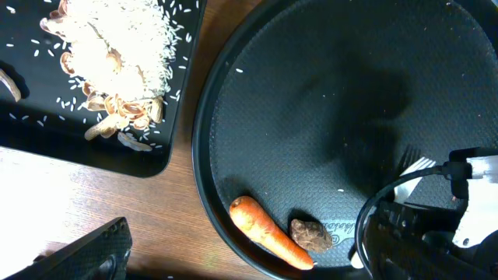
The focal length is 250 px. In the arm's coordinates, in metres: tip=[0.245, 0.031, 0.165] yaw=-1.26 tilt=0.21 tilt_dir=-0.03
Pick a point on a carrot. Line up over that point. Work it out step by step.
Carrot: at (251, 218)
Where the gripper would land: (237, 130)
Error right in the image ≈ 0.013 m
Error up in the image ≈ -0.086 m
Image right, in the arm's axes = (cos(yaw), sin(yaw)) = (cos(-1.26), sin(-1.26)) = (0.306, -0.952)
Image up, in the arm's axes = (-sin(yaw), cos(yaw)) = (0.952, 0.306)
Move = error right × image right + error up × image up = 0.013 × (0.306, -0.952) + (-0.086) × (0.952, 0.306) = (-0.078, -0.039) m
Goal = tip + move = (0.245, 0.031) + (-0.078, -0.039) = (0.167, -0.008) m
Length of the move = √((-0.078)² + (-0.039)²) = 0.087 m
Lined up before moving (within 0.02 m)? 0.087 ≥ 0.02, so no
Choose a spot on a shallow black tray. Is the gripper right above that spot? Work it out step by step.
Shallow black tray: at (56, 140)
Where the gripper would land: (237, 130)
Error right in the image ≈ -0.175 m
Error up in the image ≈ -0.006 m
Image right, in the arm's axes = (cos(yaw), sin(yaw)) = (cos(-1.26), sin(-1.26)) = (0.306, -0.952)
Image up, in the arm's axes = (-sin(yaw), cos(yaw)) = (0.952, 0.306)
Move = error right × image right + error up × image up = -0.175 × (0.306, -0.952) + (-0.006) × (0.952, 0.306) = (-0.059, 0.165) m
Goal = tip + move = (0.245, 0.031) + (-0.059, 0.165) = (0.186, 0.196) m
Length of the move = √((-0.059)² + 0.165²) = 0.175 m
Lined up (within 0.02 m)? 0.175 ≥ 0.02, so no
